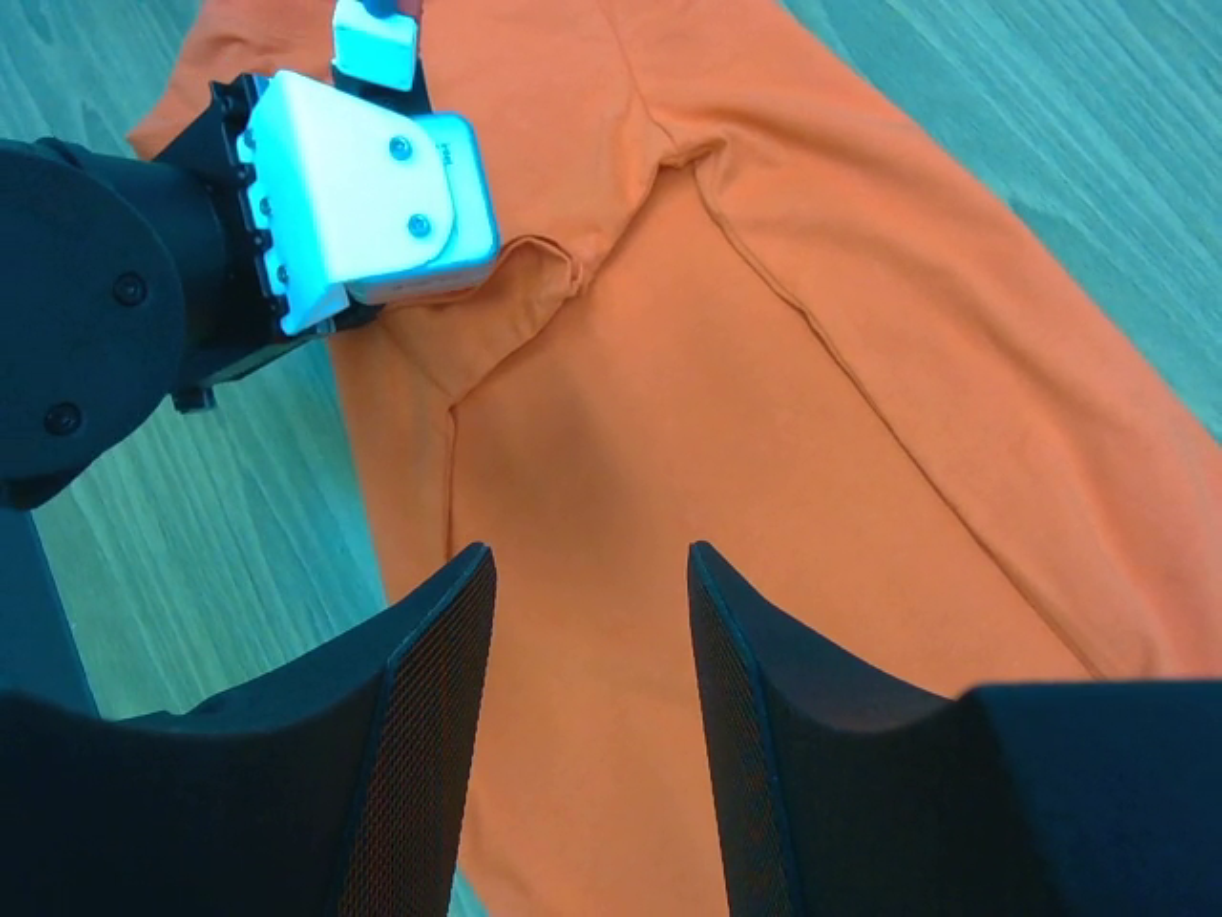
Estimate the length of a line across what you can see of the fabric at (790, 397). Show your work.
Real span ≈ 31.4 cm
Edges: (368, 512), (1100, 313)
Span in the image = sqrt((1100 - 368)^2 + (512 - 313)^2) = 759 px
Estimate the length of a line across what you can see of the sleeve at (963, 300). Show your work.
Real span ≈ 9.2 cm
Edges: (859, 389), (1035, 240)
Span in the image = sqrt((1035 - 859)^2 + (389 - 240)^2) = 231 px
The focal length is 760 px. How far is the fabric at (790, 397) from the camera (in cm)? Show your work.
Distance from the camera = focal length * real span / span in the image = 760 * 31.4 / 759 = 31.4 cm
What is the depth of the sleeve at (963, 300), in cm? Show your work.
Distance from the camera = focal length * real span / span in the image = 760 * 9.2 / 231 = 30.3 cm
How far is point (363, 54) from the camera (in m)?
0.181
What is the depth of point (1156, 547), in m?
0.285
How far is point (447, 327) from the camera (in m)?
0.340
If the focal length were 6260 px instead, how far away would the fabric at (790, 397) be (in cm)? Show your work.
Distance from the camera = focal length * real span / span in the image = 6260 * 31.4 / 759 = 259.0 cm
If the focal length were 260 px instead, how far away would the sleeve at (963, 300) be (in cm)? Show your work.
Distance from the camera = focal length * real span / span in the image = 260 * 9.2 / 231 = 10.4 cm
